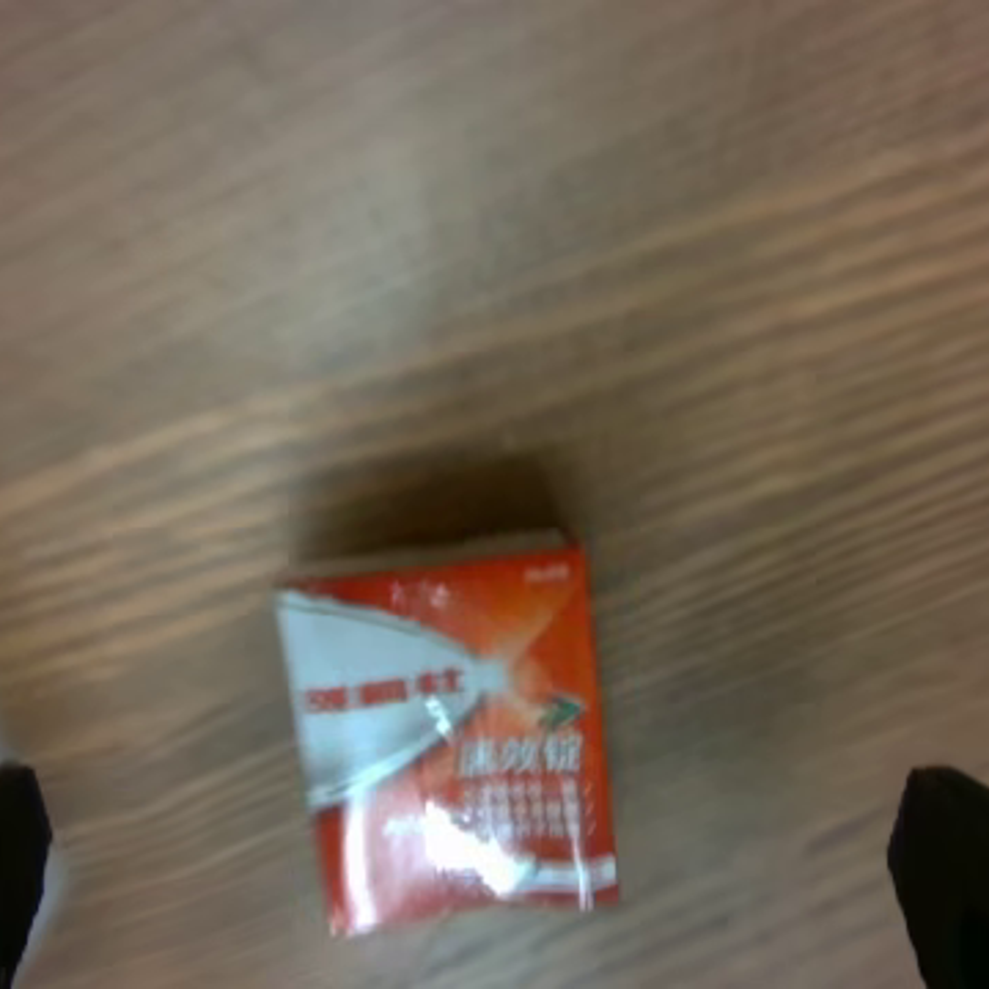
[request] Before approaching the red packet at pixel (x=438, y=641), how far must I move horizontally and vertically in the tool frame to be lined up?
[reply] 0.5 cm left; 4.3 cm down.
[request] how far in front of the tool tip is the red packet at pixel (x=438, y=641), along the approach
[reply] 9.7 cm.
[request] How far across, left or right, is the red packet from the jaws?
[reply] 0.5 cm left.
